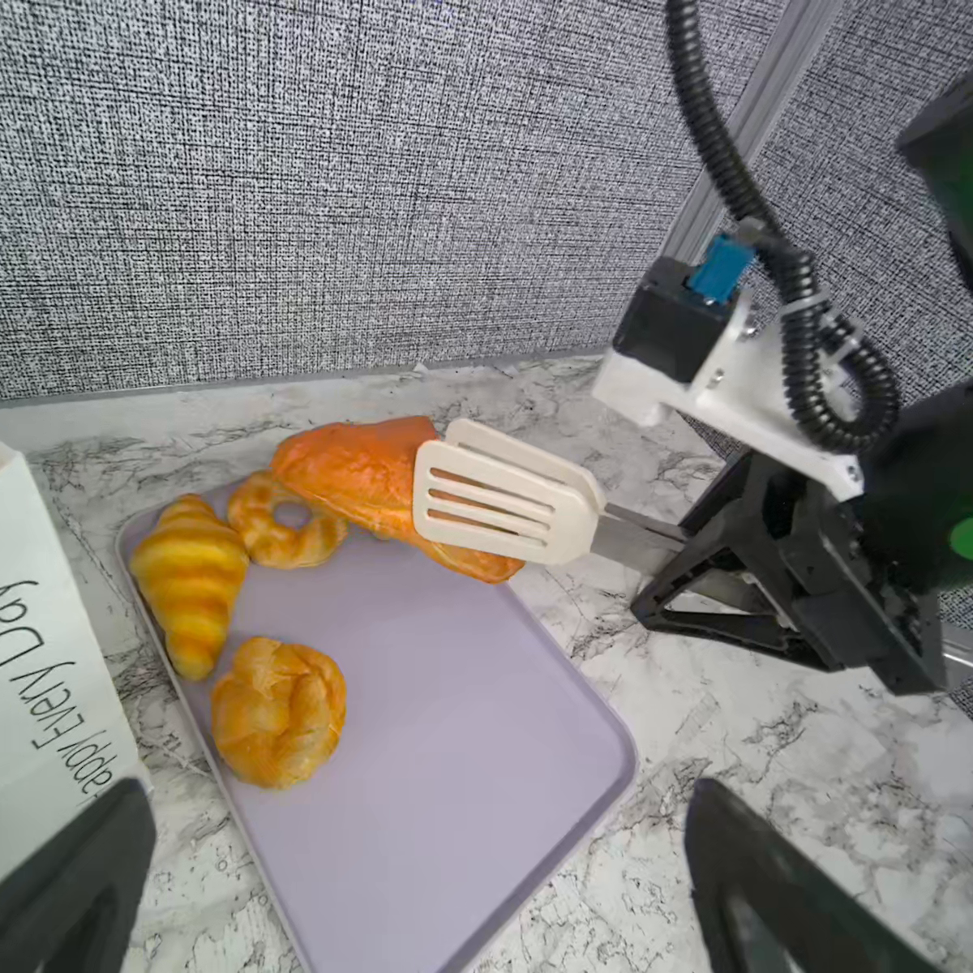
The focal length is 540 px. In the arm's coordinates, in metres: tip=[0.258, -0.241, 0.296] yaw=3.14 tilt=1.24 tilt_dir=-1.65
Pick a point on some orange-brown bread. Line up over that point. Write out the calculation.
Orange-brown bread: at (351, 471)
Going straight down, the gripper lands: below the picture
Error right in the picture ≈ -0.007 m
Error up in the picture ≈ 0.173 m
Picture right, in the arm's axes = (cos(yaw), sin(yaw)) = (cos(3.14), sin(3.14)) = (-1.000, 0.002)
Picture up, in the arm's axes = (-sin(yaw), cos(yaw)) = (-0.002, -1.000)
Move = error right · picture right + error up · picture up = -0.007 · (-1.000, 0.002) + 0.173 · (-0.002, -1.000) = (0.007, -0.173) m
Goal = tip + move = (0.258, -0.241) + (0.007, -0.173) = (0.265, -0.414) m
Length of the move = √(0.007² + (-0.173)²) = 0.173 m
Lined up to begin with (within 0.02 m)? 0.173 ≥ 0.02, so no
